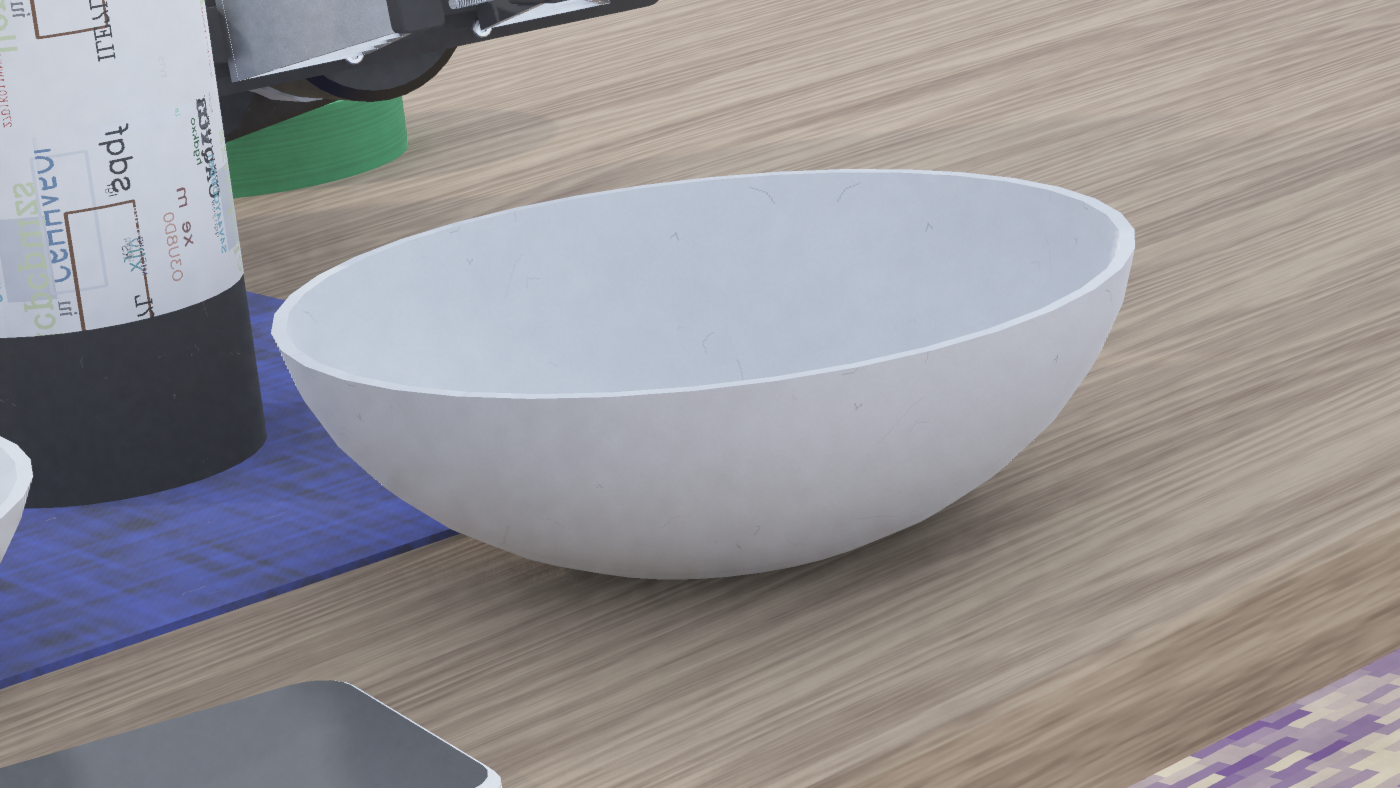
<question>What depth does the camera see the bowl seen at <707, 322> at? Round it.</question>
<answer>Approximately 83 cm.</answer>
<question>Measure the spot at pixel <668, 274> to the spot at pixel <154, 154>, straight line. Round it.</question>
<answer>Approximately 12 cm.</answer>
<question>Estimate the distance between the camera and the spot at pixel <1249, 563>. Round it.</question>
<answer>Approximately 71 cm.</answer>
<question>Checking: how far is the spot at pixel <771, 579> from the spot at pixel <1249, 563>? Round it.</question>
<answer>Approximately 9 cm.</answer>
